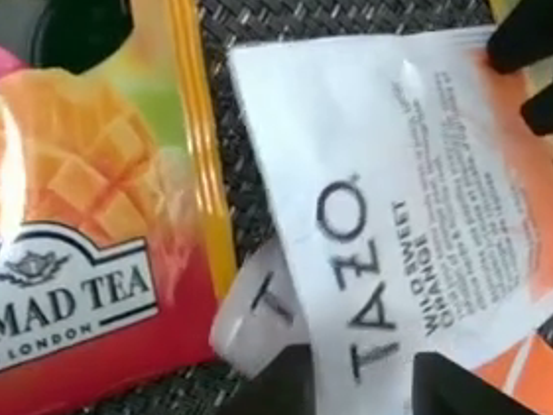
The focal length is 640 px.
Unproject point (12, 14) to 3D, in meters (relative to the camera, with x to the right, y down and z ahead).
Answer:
(-0.033, -0.024, 0.085)

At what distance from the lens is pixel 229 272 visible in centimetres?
10.5

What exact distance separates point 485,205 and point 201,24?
70 millimetres

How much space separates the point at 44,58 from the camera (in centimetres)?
8.7

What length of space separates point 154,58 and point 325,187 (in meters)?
0.035

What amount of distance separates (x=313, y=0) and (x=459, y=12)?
3.9 cm

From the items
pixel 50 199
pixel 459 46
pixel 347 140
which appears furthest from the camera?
pixel 459 46

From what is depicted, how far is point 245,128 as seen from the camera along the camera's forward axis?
0.354ft

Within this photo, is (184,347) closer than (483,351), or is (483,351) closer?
(184,347)

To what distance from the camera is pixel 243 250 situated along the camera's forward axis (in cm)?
10.8

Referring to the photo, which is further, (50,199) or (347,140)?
(347,140)

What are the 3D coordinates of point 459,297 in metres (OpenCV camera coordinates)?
(0.038, 0.019, 0.129)

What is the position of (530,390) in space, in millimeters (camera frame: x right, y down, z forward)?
(64, 46, 154)

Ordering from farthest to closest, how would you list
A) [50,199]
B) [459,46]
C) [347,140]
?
[459,46], [347,140], [50,199]

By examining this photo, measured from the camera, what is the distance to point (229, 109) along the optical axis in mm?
106

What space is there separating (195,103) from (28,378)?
0.046 meters

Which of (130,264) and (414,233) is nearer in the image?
(130,264)

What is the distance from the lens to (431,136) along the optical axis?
0.125 metres

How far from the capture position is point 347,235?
0.367 feet

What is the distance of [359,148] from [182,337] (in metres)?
0.045

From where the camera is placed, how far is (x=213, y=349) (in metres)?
0.104

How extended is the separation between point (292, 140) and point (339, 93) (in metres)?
0.013

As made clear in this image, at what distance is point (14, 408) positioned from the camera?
86 mm
